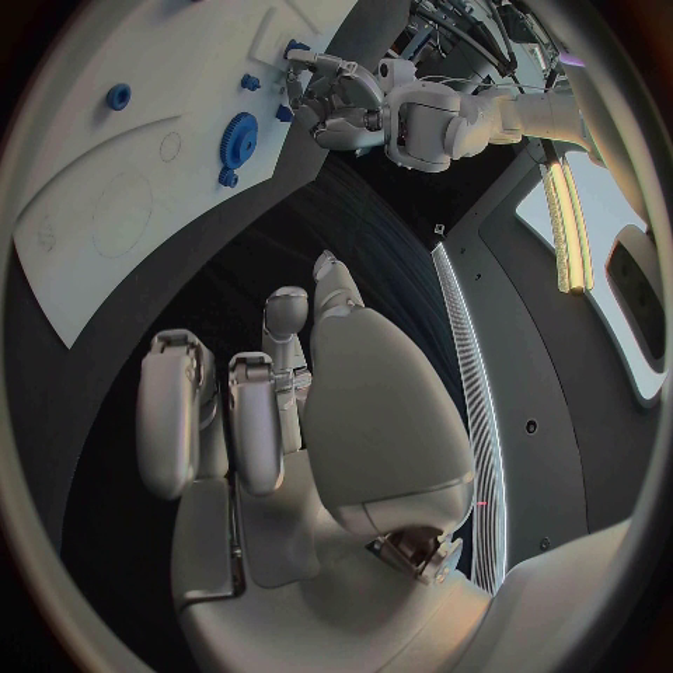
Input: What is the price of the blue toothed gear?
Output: The photograph does not show its price.
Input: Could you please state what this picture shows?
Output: The picture shows a grey robotic hand in the foreground and another robotic hand reaching towards blue parts on a white surface.
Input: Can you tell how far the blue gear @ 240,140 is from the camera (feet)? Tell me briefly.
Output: The blue gear @ 240,140 appears at a camera distance of 0.5 ft.
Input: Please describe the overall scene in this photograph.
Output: A grey robotic hand with several jointed fingers fills the foreground, viewed through a wide, circular lens. At the upper left, blue parts, including a toothed gear, rest on a white surface, and another robotic hand and arm reach towards them. Dark surfaces and a bright striped strip are visible on the right.
